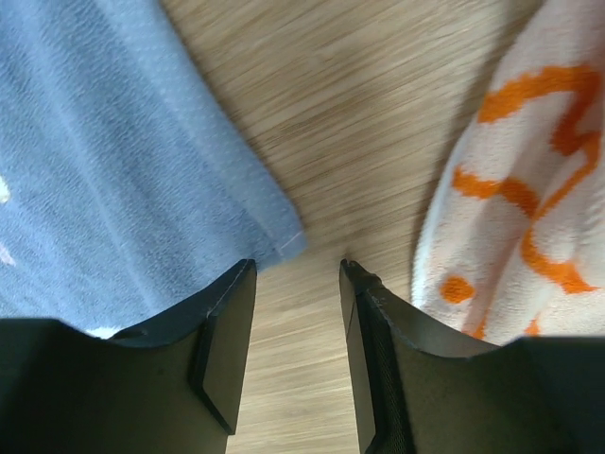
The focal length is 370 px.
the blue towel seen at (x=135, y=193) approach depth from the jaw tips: 2 cm.
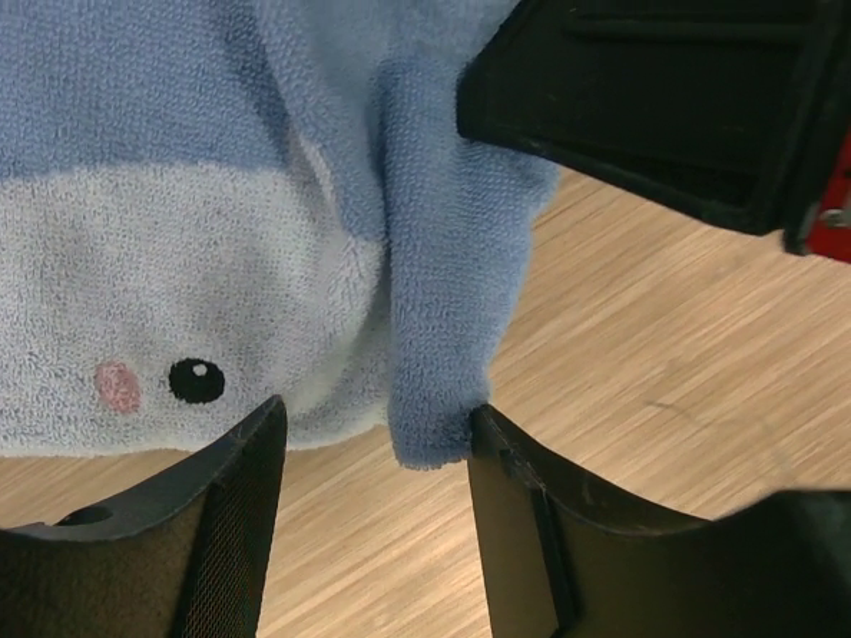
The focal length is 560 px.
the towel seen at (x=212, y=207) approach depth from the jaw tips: 3 cm.
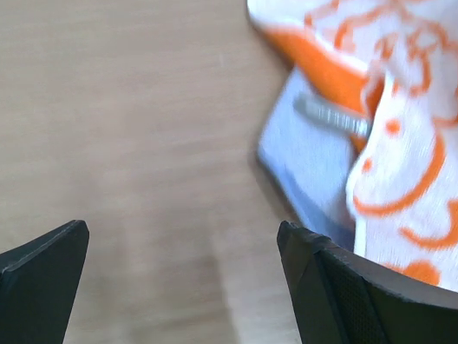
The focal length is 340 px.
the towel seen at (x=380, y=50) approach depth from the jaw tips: 19 cm.
